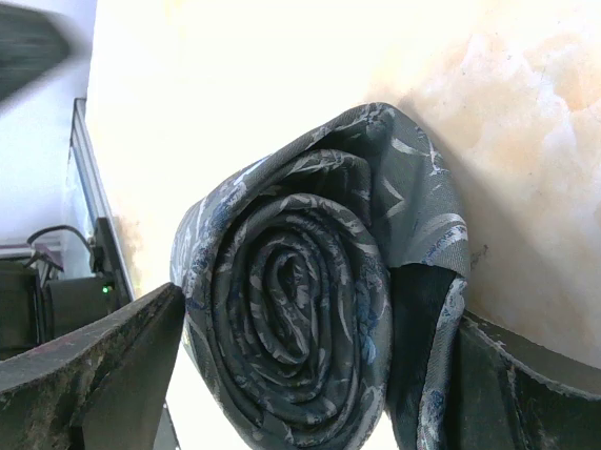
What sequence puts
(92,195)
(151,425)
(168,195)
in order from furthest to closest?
(92,195)
(168,195)
(151,425)

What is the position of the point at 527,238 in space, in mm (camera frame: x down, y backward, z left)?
(4, -119, -60)

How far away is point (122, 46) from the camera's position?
42.6 cm

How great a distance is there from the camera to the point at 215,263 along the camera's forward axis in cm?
12.9

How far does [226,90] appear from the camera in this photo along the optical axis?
256 mm

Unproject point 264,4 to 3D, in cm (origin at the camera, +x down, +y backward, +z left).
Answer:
(-10.6, -21.9, 1.7)

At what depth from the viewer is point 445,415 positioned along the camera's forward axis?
0.111 m

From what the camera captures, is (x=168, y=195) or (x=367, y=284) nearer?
(x=367, y=284)

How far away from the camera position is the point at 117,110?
45.4cm

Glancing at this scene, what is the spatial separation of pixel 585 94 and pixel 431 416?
8.6cm

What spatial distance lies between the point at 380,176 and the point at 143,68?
30.4 centimetres

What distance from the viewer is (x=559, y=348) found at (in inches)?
4.46

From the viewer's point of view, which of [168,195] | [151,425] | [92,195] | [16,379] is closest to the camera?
[16,379]

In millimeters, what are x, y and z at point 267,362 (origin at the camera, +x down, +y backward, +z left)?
(41, -135, 10)

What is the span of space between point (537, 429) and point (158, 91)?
1.125ft

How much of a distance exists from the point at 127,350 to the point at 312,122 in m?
0.124

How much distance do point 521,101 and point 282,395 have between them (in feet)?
0.344

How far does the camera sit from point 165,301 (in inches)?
5.13

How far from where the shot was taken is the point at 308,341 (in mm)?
137

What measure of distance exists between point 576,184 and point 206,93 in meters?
0.222

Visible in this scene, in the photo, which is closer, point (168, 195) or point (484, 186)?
point (484, 186)

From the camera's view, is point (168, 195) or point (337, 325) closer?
point (337, 325)

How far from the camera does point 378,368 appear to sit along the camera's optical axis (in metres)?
0.125
